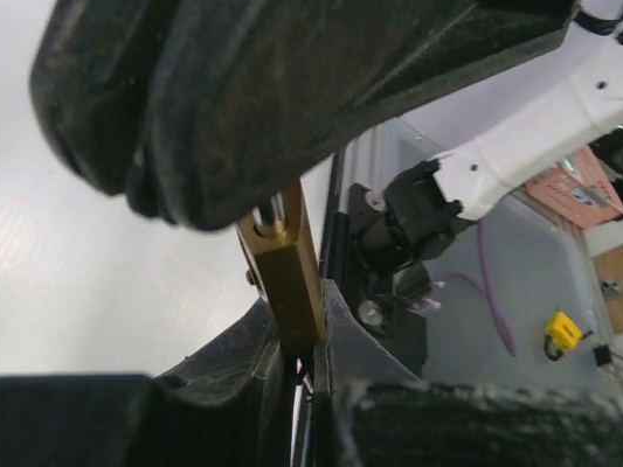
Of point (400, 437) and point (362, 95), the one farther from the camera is point (362, 95).
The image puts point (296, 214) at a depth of 7.7 centimeters.
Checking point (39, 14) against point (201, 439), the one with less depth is point (201, 439).
